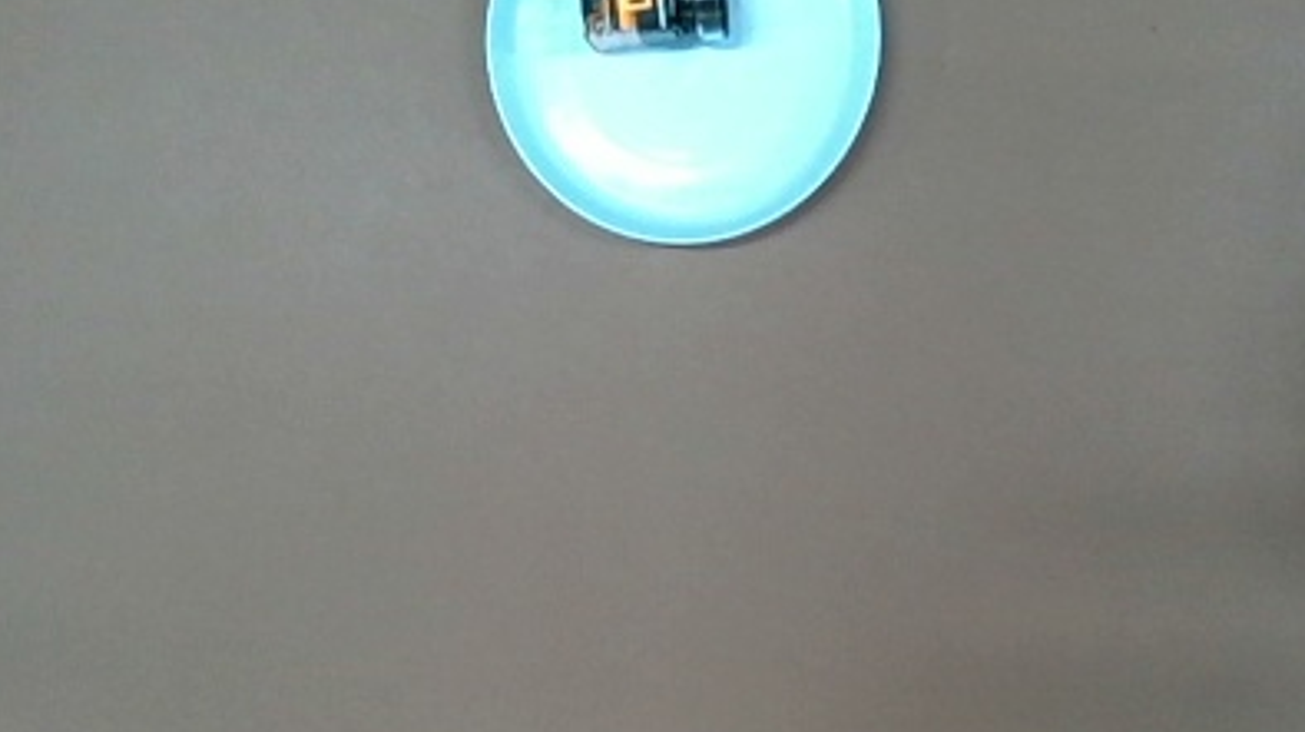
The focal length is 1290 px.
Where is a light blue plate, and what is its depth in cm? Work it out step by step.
Location: (674, 147)
Edge pixels: (488, 38), (879, 38)
Apparent size = 879 - 488 = 391 px
Actual size ≈ 18.5 cm
Distance from the camera = focal length · actual size / apparent size = 1290 · 18.5 / 391 = 61.0 cm
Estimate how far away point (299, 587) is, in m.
0.672
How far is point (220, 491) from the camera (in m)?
0.666
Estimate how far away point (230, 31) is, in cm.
62.7
